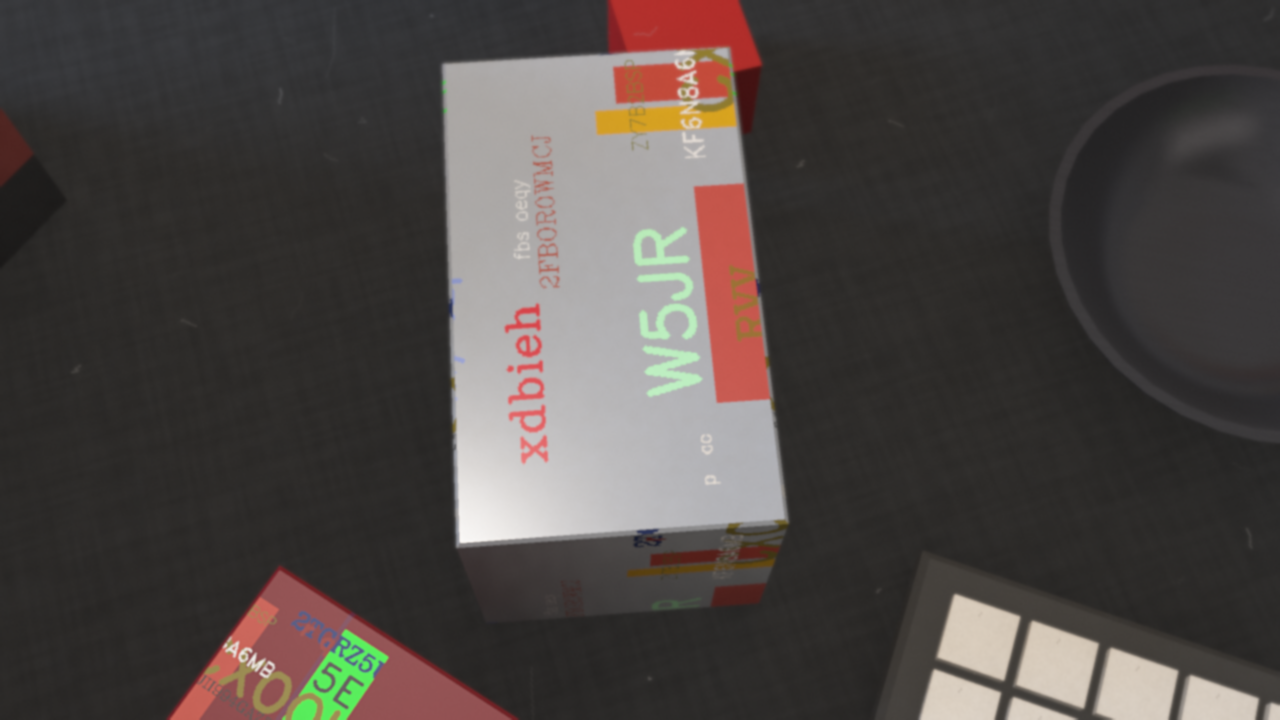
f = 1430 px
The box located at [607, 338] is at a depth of 0.308 m.
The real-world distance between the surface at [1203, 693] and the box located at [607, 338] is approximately 0.163 m.
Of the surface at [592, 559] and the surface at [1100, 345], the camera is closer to the surface at [592, 559].
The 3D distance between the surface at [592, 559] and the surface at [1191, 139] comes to 0.214 m.
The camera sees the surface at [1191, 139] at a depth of 0.398 m.
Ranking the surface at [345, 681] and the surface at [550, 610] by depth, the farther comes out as the surface at [550, 610].
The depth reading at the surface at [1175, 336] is 0.384 m.
